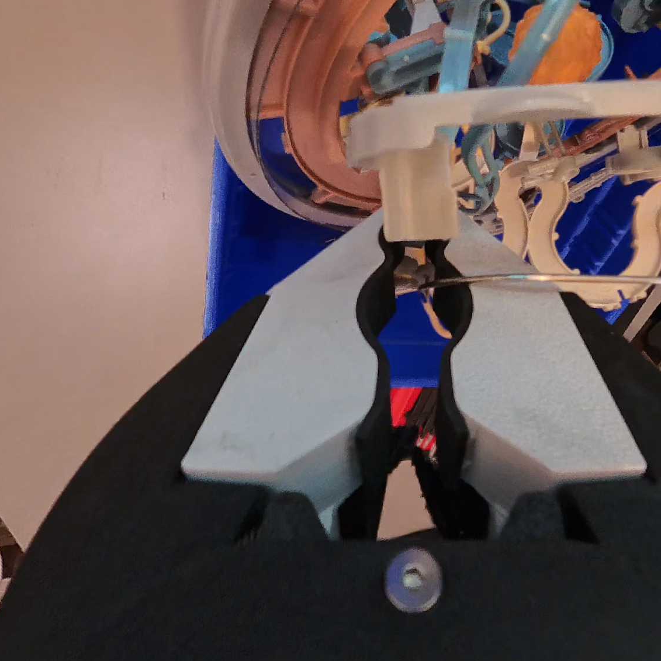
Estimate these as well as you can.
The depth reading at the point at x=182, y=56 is 21 cm.
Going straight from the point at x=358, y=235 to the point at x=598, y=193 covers 19 cm.
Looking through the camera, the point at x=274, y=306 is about 10 cm away.
